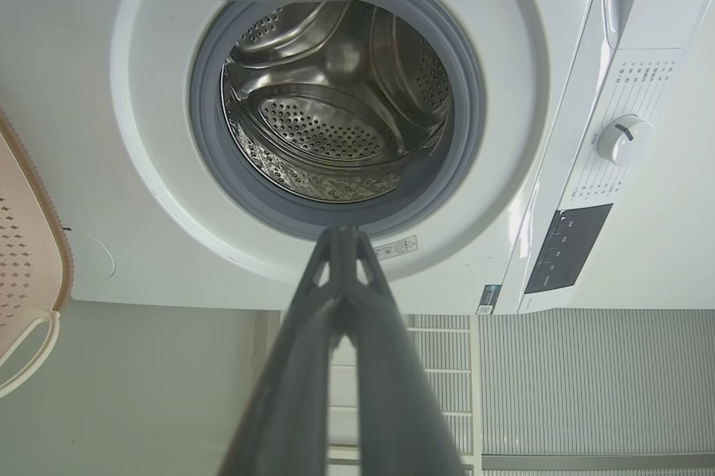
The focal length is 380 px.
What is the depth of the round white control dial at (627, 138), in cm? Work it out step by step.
Actual size ≈ 5.5 cm
Edges: (613, 162), (639, 118)
Size in pixels = √((639 - 613)² + (162 - 118)²) = 51 px
Depth = focal length × actual size / size in pixels = 380 × 5.5 / 51 = 41.0 cm
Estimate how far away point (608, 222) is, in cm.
51.6
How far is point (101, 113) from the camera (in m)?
0.431
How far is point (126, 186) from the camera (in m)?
0.488
